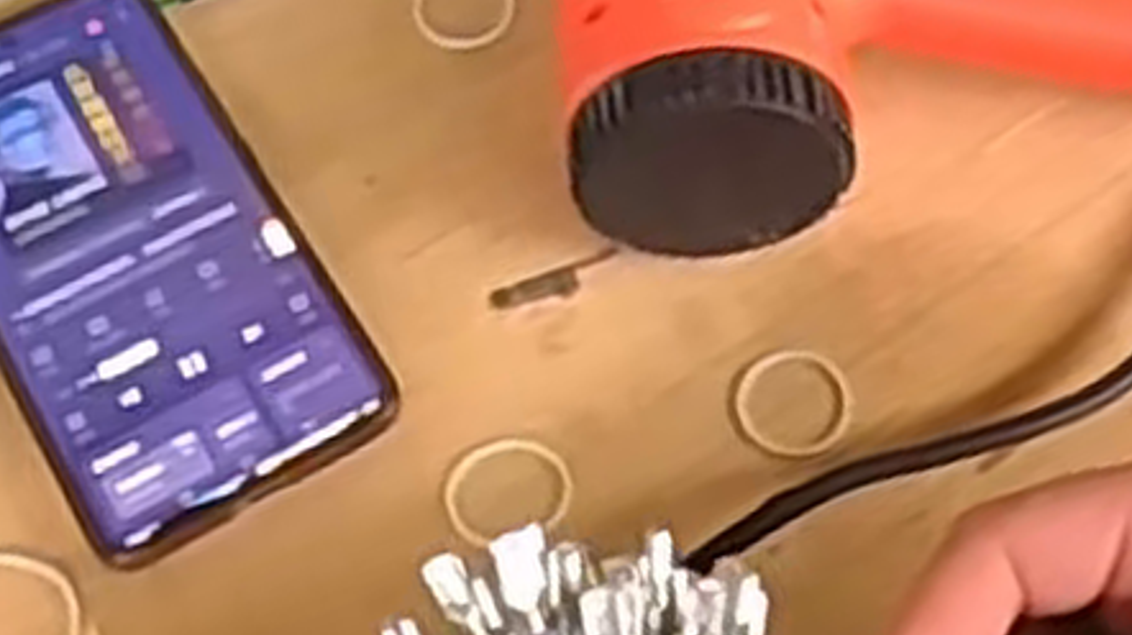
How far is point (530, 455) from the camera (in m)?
0.461
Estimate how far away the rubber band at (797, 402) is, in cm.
47.6
